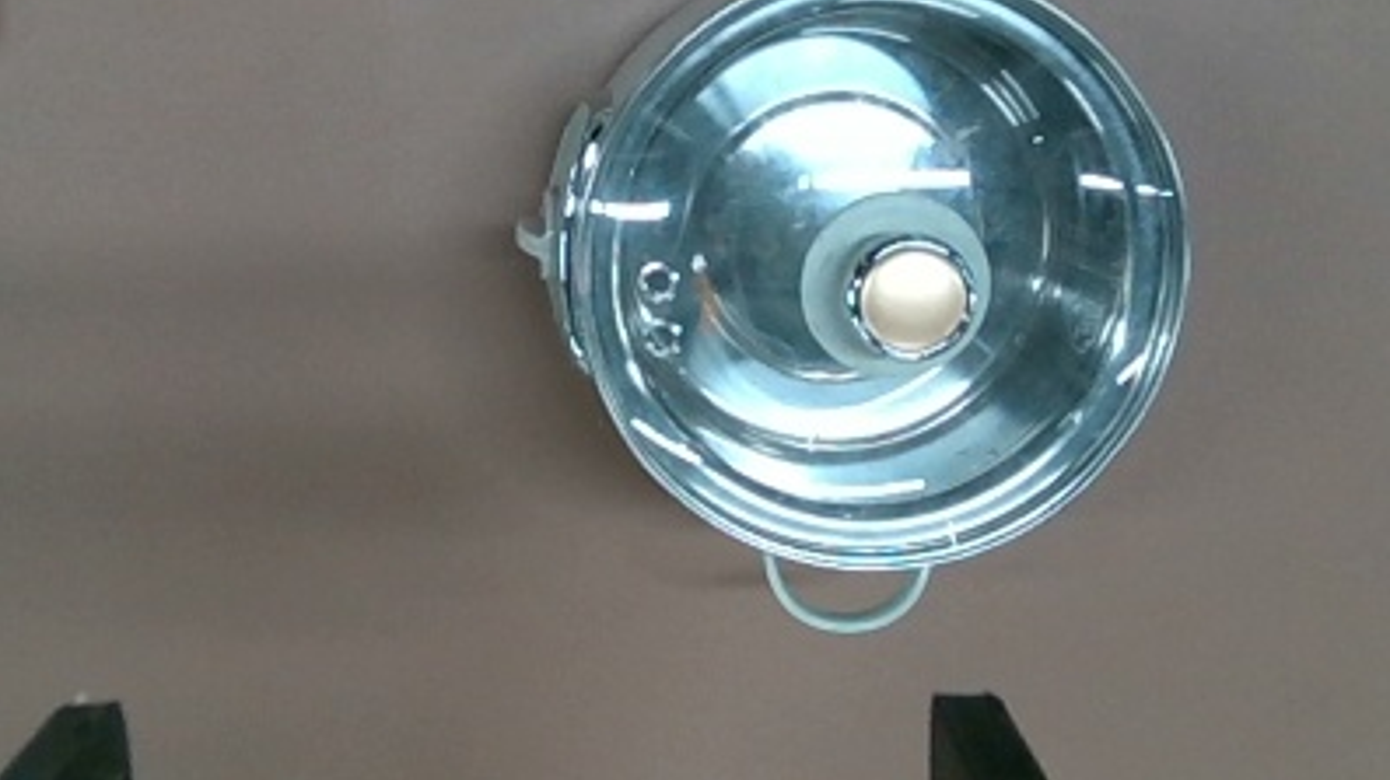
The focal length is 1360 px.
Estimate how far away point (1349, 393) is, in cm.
67.5
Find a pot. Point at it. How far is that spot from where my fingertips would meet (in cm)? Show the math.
Where the fingertips would meet: pixel (531, 722), depth ≈ 16.4 cm
Pot: pixel (859, 243), depth ≈ 48.9 cm
Forward = object depth − fingertip depth = 48.9 − 16.4 = 32.5 cm
Right of the fingertips ≈ 9.7 cm
Down from the fingertips ≈ -5.5 cm
Distance = √(forward² + right² + down²) = √(32.5² + 9.7² + (-5.5)²) = 34.4 cm
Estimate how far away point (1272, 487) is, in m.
0.68
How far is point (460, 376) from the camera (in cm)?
66.4
